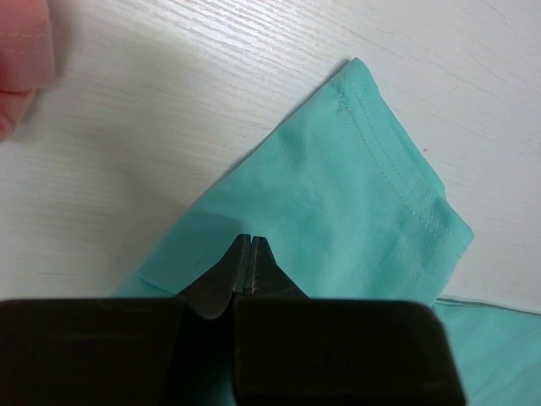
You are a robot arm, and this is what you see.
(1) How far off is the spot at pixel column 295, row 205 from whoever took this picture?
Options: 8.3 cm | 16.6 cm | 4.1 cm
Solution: 16.6 cm
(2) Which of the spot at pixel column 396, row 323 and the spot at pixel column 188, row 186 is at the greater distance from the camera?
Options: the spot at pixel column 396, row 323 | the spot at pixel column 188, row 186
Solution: the spot at pixel column 188, row 186
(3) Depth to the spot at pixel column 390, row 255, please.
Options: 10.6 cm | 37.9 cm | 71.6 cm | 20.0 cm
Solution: 20.0 cm
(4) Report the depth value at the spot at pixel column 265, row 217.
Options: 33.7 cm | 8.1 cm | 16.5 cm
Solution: 16.5 cm
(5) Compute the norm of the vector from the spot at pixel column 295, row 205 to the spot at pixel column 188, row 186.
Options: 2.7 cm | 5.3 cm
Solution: 5.3 cm
